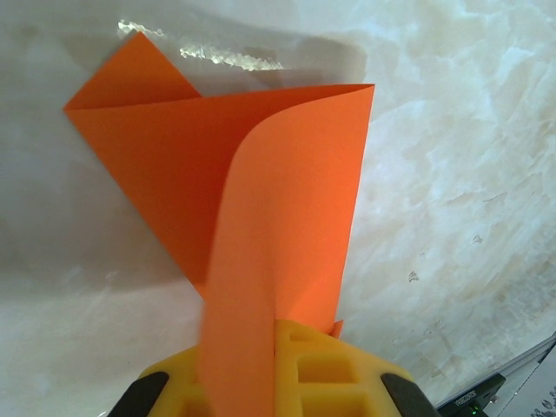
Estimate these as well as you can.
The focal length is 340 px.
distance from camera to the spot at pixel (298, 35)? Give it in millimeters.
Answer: 83
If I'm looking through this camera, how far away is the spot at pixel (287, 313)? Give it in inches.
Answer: 5.0
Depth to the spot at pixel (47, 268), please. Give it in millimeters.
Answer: 80
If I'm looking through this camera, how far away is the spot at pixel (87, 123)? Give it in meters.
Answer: 0.069
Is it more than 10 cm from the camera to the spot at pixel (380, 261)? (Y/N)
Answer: Y
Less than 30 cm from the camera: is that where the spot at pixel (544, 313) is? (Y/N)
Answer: N
